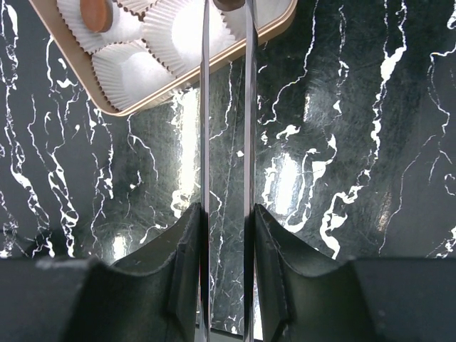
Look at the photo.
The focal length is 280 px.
### From the tan box near [78, 58], is the gripper toward the left or right edge of the image?
right

### Judging by the camera view, is the paper cup near [129, 74] farther away than 0.5 metres from the gripper's fingertips, straight-line? True or false?
False

